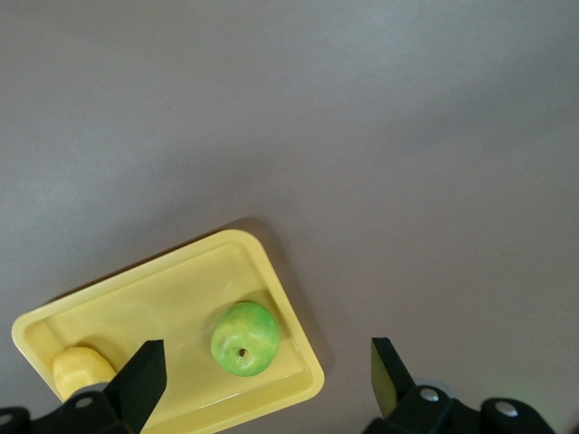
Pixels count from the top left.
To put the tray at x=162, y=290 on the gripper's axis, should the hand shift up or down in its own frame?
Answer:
Down
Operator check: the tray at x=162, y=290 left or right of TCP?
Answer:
Left
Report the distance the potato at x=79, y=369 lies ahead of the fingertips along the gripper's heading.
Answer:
24.1 cm
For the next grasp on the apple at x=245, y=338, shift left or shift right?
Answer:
Left
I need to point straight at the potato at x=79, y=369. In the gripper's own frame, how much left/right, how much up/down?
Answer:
Left by 24.3 cm, down by 15.1 cm
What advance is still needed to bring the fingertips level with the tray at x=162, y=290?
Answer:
27.1 cm
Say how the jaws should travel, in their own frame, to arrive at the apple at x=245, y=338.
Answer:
Left by 3.8 cm, down by 9.9 cm, forward by 21.5 cm
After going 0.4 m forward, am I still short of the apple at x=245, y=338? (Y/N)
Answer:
N
